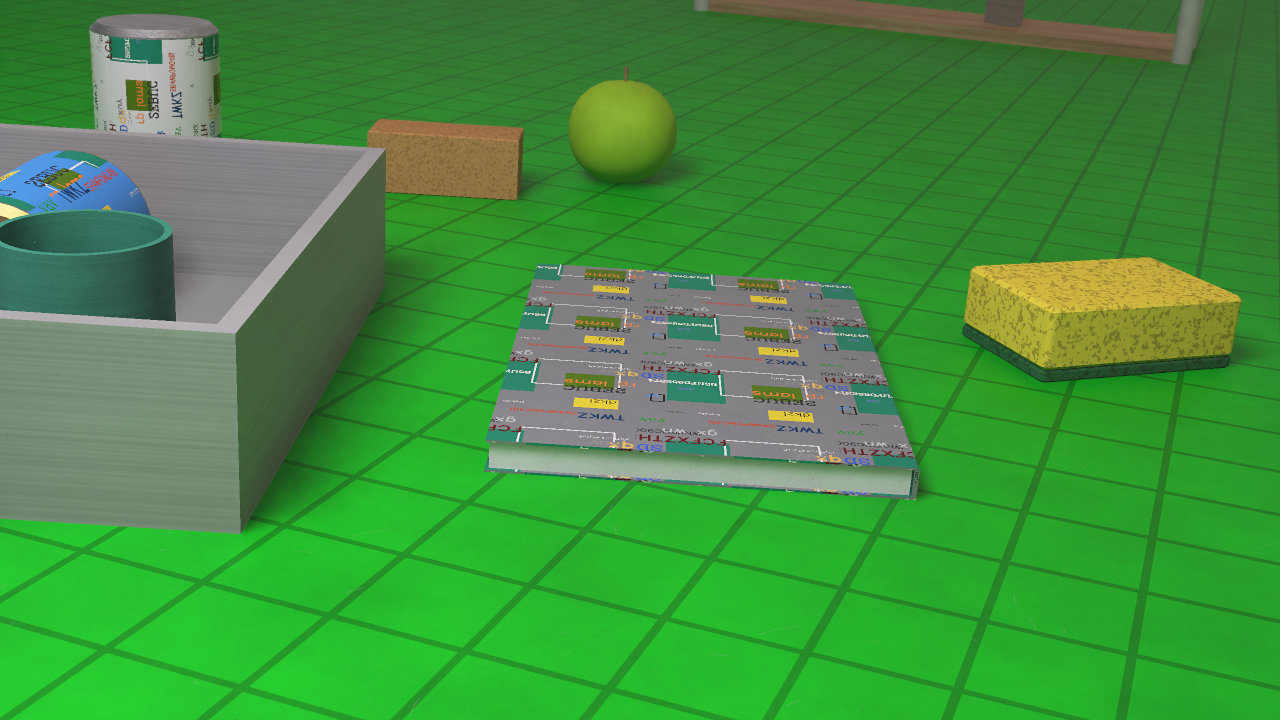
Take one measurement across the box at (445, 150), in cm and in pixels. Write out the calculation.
Real span ≈ 4.7 cm
Edges: (442, 195), (447, 123)
Span in the image = sqrt((447 - 442)^2 + (195 - 123)^2) = 72 px
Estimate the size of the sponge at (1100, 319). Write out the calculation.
Real span ≈ 13.5 cm
Edges: (963, 326), (1238, 312)
Span in the image = sqrt((1238 - 963)^2 + (326 - 312)^2) = 275 px
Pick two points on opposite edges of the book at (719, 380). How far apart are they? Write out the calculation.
Real span ≈ 16.9 cm
Edges: (507, 367), (890, 392)
Span in the image = sqrt((890 - 507)^2 + (392 - 367)^2) = 384 px
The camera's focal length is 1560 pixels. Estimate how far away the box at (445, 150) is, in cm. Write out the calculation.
Distance = focal length * real span / span in the image = 1560 * 4.7 / 72 = 101.8 cm
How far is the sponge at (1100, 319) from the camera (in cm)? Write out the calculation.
Distance = focal length * real span / span in the image = 1560 * 13.5 / 275 = 76.6 cm
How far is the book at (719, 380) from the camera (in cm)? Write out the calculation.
Distance = focal length * real span / span in the image = 1560 * 16.9 / 384 = 68.7 cm
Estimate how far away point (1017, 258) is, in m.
0.971
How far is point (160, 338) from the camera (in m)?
0.529
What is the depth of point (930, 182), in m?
1.160
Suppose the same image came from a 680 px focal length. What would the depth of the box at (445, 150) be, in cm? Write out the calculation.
Distance = focal length * real span / span in the image = 680 * 4.7 / 72 = 44.4 cm
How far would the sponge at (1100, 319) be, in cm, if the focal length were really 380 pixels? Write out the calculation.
Distance = focal length * real span / span in the image = 380 * 13.5 / 275 = 18.7 cm
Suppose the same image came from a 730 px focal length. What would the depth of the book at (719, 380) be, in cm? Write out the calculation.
Distance = focal length * real span / span in the image = 730 * 16.9 / 384 = 32.1 cm
